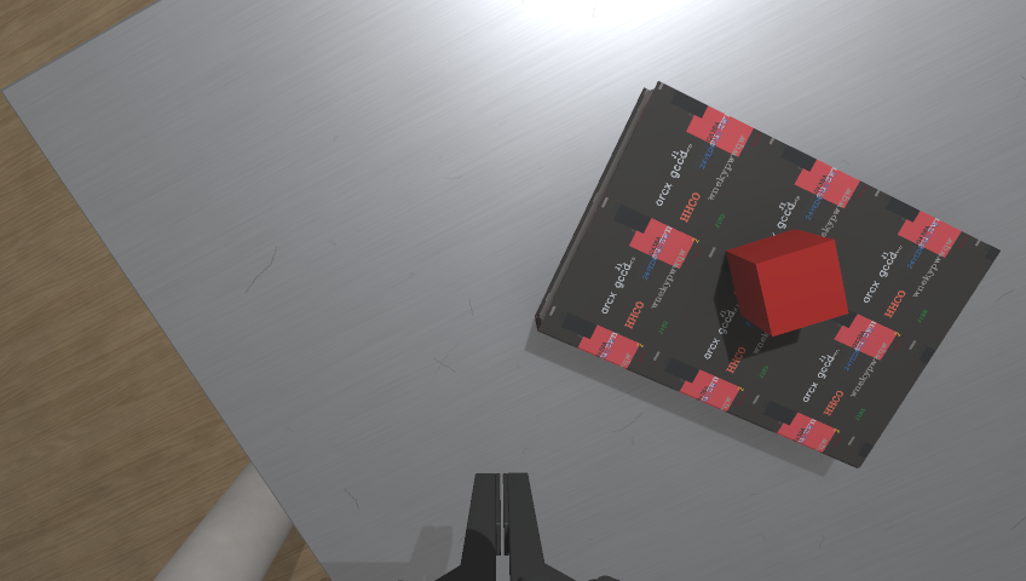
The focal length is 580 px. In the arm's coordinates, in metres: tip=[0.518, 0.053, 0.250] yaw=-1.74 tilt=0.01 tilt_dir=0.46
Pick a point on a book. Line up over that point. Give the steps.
Book: at (684, 295)
Going straight down, the gripper lands at: (502, 327)
Gap right in the image ≈ 0.091 m
Gap up in the image ≈ 0.025 m
Image right, in the arm's axes = (cos(yaw), sin(yaw)) = (cos(-1.74), sin(-1.74)) = (-0.168, -0.986)
Image up, in the arm's axes = (-sin(yaw), cos(yaw)) = (0.986, -0.168)
Move = gap right × image right + gap up × image up = 0.091 × (-0.168, -0.986) + 0.025 × (0.986, -0.168) = (0.009, -0.094) m
Goal = tip + move = (0.518, 0.053) + (0.009, -0.094) = (0.527, -0.041) m
Length of the move = √(0.009² + (-0.094)²) = 0.094 m
Lined up before moving (within 0.02 m)? 0.094 ≥ 0.02, so no
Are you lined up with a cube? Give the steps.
Cube: at (788, 281)
Going straight down, the gripper lands at: (502, 327)
Gap right in the image ≈ 0.125 m
Gap up in the image ≈ 0.040 m
Image right, in the arm's axes = (cos(yaw), sin(yaw)) = (cos(-1.74), sin(-1.74)) = (-0.168, -0.986)
Image up, in the arm's axes = (-sin(yaw), cos(yaw)) = (0.986, -0.168)
Move = gap right × image right + gap up × image up = 0.125 × (-0.168, -0.986) + 0.040 × (0.986, -0.168) = (0.018, -0.130) m
Goal = tip + move = (0.518, 0.053) + (0.018, -0.130) = (0.536, -0.077) m
Length of the move = √(0.018² + (-0.130)²) = 0.131 m
Lined up (within 0.02 m)? 0.131 ≥ 0.02, so no
